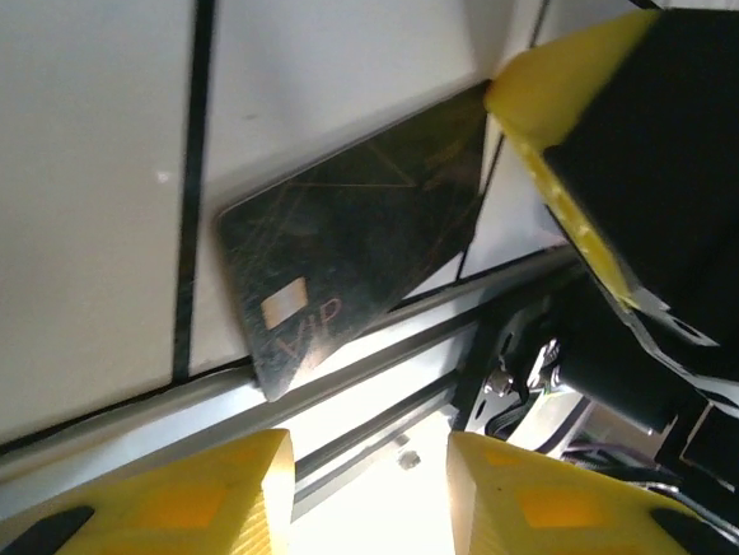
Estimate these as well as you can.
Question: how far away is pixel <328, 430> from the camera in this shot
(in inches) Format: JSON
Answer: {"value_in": 6}

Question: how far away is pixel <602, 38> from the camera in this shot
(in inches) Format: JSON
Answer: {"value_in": 4}

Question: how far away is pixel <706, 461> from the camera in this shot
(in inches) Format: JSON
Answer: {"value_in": 8}

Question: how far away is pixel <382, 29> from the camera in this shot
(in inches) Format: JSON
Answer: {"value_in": 4}

